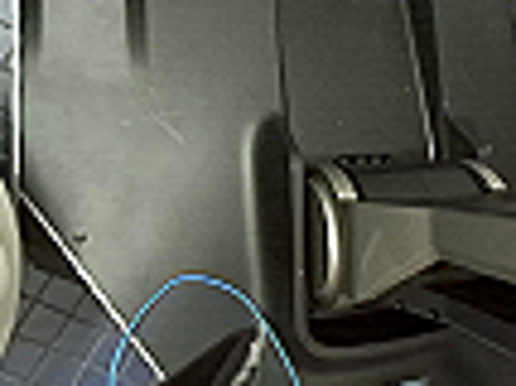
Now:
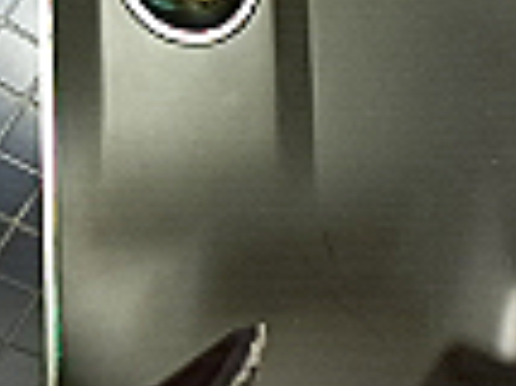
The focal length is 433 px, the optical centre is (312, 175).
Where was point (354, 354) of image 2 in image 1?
[167, 146]
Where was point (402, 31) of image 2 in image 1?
out of view
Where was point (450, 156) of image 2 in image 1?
[223, 58]
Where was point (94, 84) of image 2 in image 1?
[37, 11]
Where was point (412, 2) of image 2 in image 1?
out of view
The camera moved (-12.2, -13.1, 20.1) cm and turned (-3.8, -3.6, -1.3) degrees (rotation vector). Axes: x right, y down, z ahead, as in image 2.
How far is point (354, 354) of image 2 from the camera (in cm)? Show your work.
In image 1: (167, 146)
Lens distortion: small
Corrected for the turn = (167, 146) rotated by (3.8, 3.6, 1.3) degrees = (197, 115)
Shift in y = 115 − 354 = -239 px
Pixels from centre = 115 − 175 = -60 px
Depth = (focal length × move down − pixels from centre × move ahead) / shift = (433 × (-13.1) − (-60) × 20.1) / (-239) = (-5672.3 − (-1206)) / (-239) = -4466.3 / (-239) = 18.7 cm
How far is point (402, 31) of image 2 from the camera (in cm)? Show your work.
In image 1: out of view, so can't triangulate
Depth ≈ 20.3 cm
